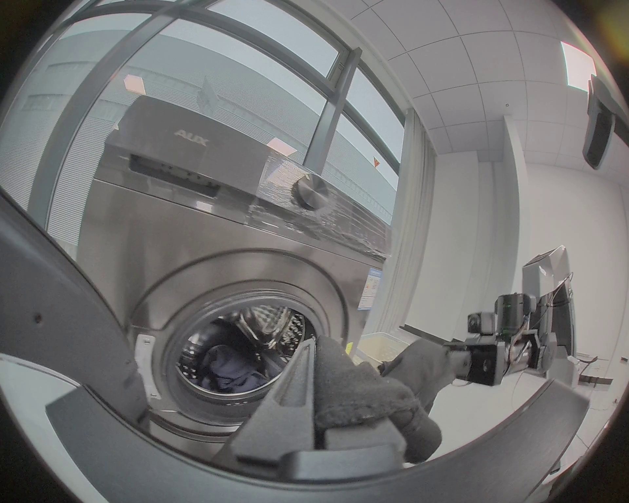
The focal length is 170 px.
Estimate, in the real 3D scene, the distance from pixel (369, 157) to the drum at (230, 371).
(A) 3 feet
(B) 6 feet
(B) 6 feet
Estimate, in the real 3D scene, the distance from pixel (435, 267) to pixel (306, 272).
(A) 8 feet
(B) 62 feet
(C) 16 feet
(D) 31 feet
(A) 8 feet
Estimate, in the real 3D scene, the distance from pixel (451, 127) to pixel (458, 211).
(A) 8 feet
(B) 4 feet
(B) 4 feet
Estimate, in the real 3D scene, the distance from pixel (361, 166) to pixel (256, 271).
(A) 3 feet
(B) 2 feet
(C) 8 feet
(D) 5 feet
(D) 5 feet
